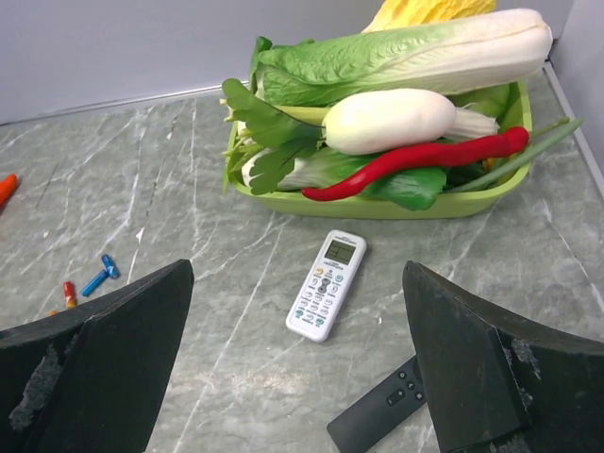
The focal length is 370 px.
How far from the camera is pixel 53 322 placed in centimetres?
8.5

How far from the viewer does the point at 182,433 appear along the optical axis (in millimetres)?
393

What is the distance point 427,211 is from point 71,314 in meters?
0.389

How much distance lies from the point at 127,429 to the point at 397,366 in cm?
32.9

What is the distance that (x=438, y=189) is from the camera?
1.114ft

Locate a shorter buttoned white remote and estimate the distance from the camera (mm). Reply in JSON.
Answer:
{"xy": [327, 284], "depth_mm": 420}

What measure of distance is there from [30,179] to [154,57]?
317 mm

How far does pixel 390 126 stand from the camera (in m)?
0.337

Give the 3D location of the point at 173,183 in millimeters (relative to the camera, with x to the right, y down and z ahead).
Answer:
(-214, -65, 584)

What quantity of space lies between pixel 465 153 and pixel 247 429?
0.354 meters

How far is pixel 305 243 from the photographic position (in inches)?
18.87

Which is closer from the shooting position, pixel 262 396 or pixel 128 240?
pixel 262 396

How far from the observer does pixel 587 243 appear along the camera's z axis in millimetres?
404

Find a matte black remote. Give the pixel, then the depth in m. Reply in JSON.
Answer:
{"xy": [377, 411], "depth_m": 0.355}

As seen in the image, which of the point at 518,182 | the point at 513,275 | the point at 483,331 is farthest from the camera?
the point at 513,275

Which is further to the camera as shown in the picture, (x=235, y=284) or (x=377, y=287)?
(x=235, y=284)

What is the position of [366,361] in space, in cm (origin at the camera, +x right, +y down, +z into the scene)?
(6.1, 14.5, 39.0)

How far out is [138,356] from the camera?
104 mm

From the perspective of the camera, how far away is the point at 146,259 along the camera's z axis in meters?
0.521
